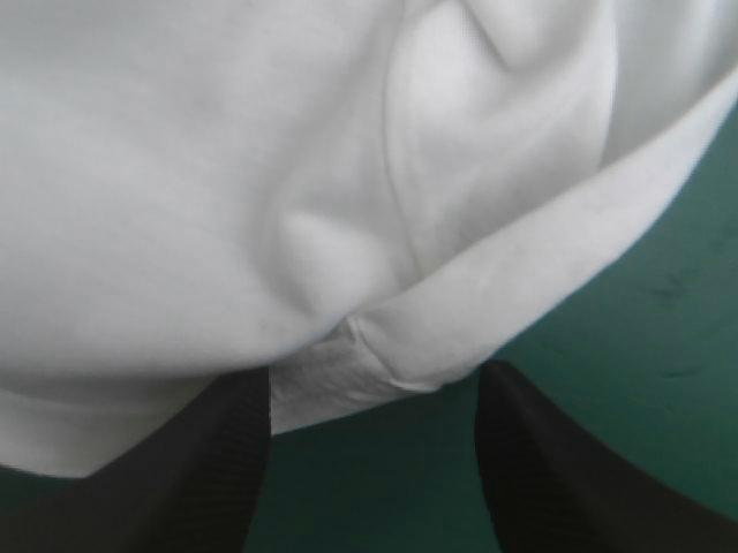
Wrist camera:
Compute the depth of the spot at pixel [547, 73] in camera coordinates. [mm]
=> Around 99 millimetres.
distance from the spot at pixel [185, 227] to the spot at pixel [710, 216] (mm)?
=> Around 108 millimetres.
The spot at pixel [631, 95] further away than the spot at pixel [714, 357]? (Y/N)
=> N.
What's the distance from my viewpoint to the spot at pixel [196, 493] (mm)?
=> Around 76 millimetres.
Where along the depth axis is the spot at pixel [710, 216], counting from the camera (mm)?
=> Around 121 millimetres.
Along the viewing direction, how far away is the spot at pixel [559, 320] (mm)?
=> Around 128 millimetres.
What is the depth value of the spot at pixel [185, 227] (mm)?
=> Around 109 millimetres.
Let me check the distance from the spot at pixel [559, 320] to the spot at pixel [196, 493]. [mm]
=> Around 85 millimetres.
